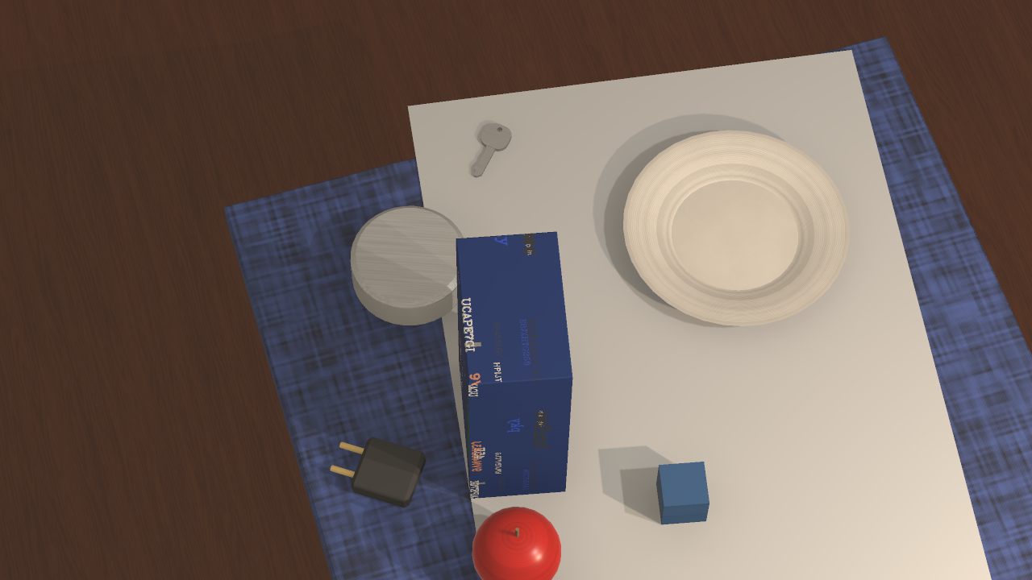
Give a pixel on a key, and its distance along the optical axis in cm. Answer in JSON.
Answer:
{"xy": [492, 145], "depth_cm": 190.0}

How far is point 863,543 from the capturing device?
1.751 m

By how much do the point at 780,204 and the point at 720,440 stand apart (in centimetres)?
19.9

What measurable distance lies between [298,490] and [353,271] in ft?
2.952

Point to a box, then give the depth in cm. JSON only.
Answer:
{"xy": [513, 363], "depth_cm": 161.4}

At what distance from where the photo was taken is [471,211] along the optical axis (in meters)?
1.876

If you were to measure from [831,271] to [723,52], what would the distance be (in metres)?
1.145

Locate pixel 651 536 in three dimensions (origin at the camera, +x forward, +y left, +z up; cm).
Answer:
(175.2, -9.4, -17.2)

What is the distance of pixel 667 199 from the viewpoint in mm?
1873

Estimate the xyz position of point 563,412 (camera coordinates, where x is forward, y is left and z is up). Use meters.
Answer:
(1.653, -0.032, -0.080)

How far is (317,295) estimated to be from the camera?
6.046 feet

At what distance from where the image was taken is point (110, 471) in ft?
8.815

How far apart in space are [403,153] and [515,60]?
181mm

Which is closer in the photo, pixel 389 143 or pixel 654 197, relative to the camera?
pixel 654 197

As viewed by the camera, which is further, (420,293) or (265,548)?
(265,548)

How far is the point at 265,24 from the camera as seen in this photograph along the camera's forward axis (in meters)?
2.964

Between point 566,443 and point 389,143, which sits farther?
point 389,143

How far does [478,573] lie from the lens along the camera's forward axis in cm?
170.9

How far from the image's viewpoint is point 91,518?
2.661m
